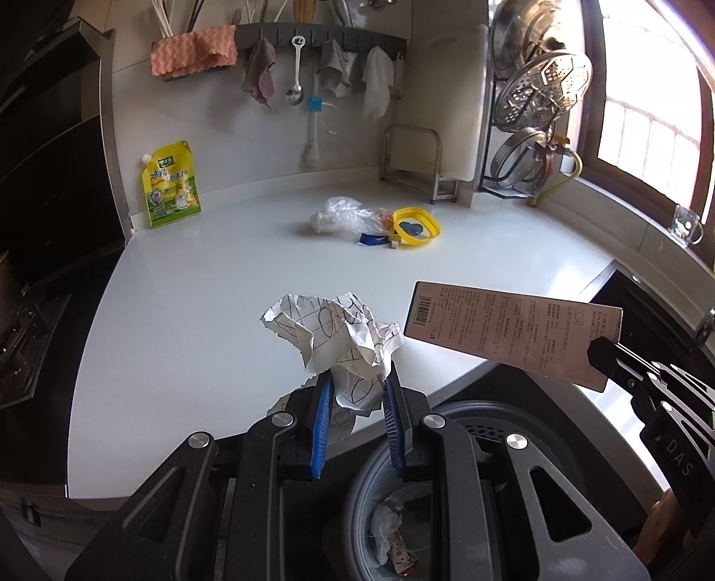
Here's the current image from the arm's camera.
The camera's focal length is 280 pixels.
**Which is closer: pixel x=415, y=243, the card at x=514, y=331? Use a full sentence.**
Of pixel x=415, y=243 and the card at x=514, y=331, the camera is closer to the card at x=514, y=331.

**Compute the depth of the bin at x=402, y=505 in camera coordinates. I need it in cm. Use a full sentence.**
The camera sees the bin at x=402, y=505 at a depth of 35.8 centimetres.

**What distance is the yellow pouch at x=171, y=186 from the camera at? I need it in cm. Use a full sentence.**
The yellow pouch at x=171, y=186 is at a depth of 46.0 centimetres.

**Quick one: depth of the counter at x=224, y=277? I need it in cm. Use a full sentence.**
The depth of the counter at x=224, y=277 is 32.9 centimetres.

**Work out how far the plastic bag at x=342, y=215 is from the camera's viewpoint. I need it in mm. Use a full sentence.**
Looking through the camera, the plastic bag at x=342, y=215 is about 400 millimetres away.

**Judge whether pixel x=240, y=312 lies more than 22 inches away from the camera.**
no

